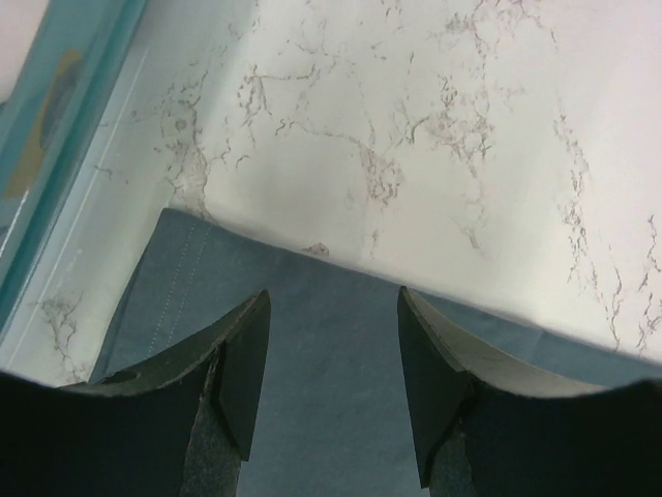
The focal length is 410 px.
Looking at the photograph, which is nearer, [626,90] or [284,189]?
[284,189]

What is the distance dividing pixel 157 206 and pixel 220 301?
0.048 meters

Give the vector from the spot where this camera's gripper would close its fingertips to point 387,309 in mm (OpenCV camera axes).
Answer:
(26, 9, 43)

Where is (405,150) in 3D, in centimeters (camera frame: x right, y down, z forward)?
(3.1, -4.5, 18.4)

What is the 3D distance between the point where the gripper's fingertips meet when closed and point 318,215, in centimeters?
4.7

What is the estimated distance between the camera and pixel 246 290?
0.180 metres

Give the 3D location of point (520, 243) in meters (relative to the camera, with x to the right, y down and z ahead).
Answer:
(0.091, -0.003, 0.201)

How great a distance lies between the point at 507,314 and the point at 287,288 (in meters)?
0.112

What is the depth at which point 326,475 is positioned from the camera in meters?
0.200

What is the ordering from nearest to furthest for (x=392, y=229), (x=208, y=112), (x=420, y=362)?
1. (x=420, y=362)
2. (x=208, y=112)
3. (x=392, y=229)

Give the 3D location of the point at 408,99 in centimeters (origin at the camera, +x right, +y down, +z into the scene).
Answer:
(3.2, -6.7, 18.1)

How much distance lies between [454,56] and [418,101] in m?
0.026

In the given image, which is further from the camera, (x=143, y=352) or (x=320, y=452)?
(x=320, y=452)

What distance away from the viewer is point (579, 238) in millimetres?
206

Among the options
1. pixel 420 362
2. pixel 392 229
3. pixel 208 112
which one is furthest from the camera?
pixel 392 229

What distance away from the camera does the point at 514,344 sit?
205 millimetres

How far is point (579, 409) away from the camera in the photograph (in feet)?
0.139

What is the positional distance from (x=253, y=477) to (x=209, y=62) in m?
0.188

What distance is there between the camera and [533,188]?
197mm

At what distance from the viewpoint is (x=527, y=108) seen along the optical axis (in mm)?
191

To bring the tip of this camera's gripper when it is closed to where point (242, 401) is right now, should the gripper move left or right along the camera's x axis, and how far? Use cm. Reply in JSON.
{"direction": "left", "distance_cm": 2.3}

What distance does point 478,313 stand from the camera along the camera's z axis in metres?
0.200

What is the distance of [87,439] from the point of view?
4.7 centimetres

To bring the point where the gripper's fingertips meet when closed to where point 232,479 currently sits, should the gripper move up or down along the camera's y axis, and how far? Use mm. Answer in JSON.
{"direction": "down", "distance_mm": 37}

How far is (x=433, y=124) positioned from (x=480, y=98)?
0.084ft

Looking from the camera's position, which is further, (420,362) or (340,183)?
(340,183)
